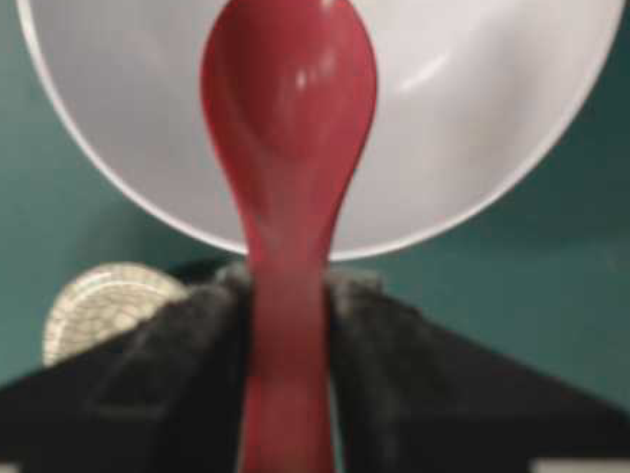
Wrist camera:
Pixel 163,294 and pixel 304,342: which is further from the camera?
Pixel 163,294
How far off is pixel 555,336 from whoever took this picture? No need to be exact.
292 mm
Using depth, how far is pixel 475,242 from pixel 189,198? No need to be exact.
96 mm
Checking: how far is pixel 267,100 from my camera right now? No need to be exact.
178 mm
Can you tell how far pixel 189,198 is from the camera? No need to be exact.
249 mm
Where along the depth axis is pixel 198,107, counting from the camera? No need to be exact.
270 mm
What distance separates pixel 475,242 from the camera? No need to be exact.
295 mm
